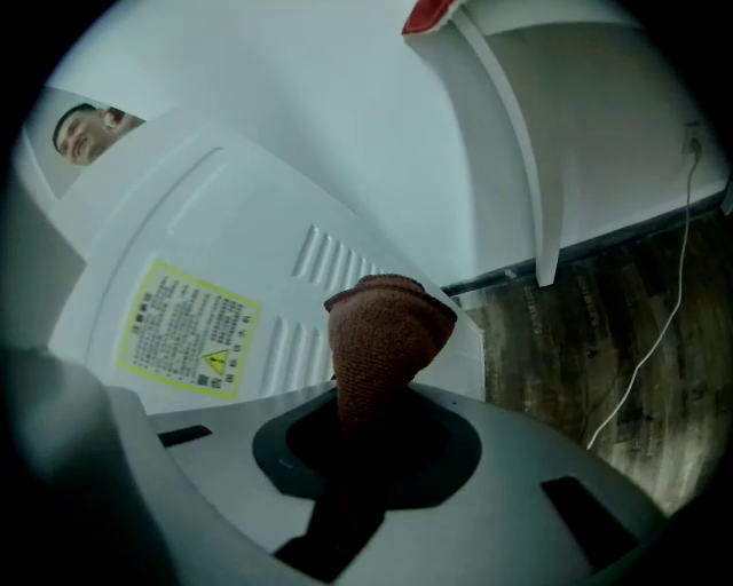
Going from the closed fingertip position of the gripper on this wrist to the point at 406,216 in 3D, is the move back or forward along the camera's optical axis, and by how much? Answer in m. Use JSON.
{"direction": "forward", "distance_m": 0.289}

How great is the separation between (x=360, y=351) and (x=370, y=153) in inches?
13.84

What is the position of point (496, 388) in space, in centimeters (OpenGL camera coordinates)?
(41.8, -30.6, -45.5)

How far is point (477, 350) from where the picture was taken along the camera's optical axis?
17.99 inches

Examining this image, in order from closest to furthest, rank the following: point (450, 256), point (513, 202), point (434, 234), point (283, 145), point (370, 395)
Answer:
point (370, 395) < point (283, 145) < point (513, 202) < point (434, 234) < point (450, 256)

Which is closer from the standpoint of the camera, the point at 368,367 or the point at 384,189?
the point at 368,367

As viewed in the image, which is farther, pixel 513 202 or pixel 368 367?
pixel 513 202

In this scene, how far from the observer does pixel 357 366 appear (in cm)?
7.7

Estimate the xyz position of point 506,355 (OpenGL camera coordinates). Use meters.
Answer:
(0.453, -0.197, -0.467)

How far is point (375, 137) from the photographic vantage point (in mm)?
242

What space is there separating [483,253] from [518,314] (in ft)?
0.818

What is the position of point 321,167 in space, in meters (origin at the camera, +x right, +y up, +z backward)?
(-0.100, 0.266, -0.301)

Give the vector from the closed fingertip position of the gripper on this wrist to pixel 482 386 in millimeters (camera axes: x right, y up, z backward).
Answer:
(373, -240, -358)

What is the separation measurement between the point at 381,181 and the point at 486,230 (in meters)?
0.293

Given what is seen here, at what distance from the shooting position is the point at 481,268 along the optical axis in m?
0.522

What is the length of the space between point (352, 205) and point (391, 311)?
37.7 centimetres

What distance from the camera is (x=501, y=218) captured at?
1.116 ft

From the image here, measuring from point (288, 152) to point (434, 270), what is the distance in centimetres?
53.4

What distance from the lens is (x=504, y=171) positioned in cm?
24.2

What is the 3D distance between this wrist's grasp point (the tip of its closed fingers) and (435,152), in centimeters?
36.8

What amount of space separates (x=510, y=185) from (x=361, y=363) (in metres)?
0.439

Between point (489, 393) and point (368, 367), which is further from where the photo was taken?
point (489, 393)

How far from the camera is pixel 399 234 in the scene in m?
0.450

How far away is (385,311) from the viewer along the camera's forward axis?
8.5cm

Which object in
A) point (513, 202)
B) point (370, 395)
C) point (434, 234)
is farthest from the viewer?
point (434, 234)

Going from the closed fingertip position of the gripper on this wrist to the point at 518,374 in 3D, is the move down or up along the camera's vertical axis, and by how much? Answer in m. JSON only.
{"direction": "down", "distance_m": 0.199}

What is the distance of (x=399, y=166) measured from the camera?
0.287 metres
